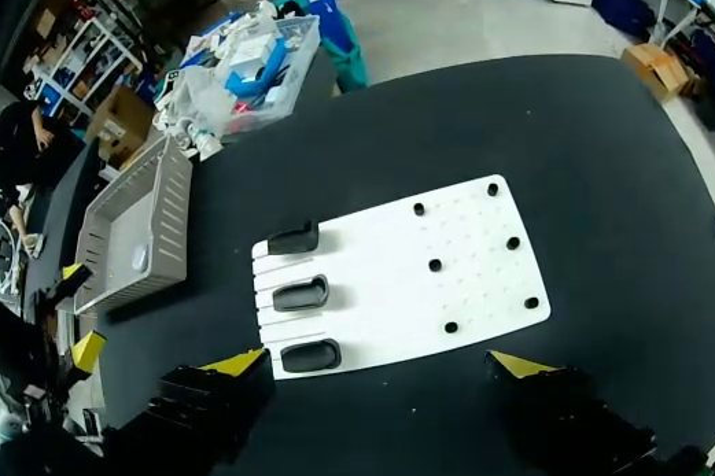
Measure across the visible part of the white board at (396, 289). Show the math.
Physical size ≈ 15.9 cm
Endpoints: (374, 207), (414, 357)
Apparent size = √((414 − 374)² + (357 − 207)²) = 155 px
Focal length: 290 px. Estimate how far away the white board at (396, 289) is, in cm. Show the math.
Depth = focal length × physical size / apparent size = 290 × 15.9 / 155 = 29.7 cm
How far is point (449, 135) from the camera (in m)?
0.32
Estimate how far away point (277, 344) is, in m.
0.29
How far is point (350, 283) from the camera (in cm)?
29.1
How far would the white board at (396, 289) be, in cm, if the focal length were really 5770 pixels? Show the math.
Depth = focal length × physical size / apparent size = 5770 × 15.9 / 155 = 591.9 cm
